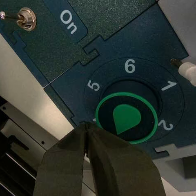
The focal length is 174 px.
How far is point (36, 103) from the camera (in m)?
0.293
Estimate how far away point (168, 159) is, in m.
0.141
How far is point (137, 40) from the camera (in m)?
0.110
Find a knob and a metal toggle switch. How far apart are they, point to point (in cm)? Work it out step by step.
Knob: at (126, 119), depth: about 11.7 cm
Metal toggle switch: at (25, 19), depth: about 12.8 cm
Gap in the image plane: about 10.2 cm
Depth gap = 12.8 - 11.7 = 1.1 cm
Distance = sqrt(gap in the image plane^2 + depth gap^2) = sqrt(10.2^2 + 1.1^2) = 10.3 cm
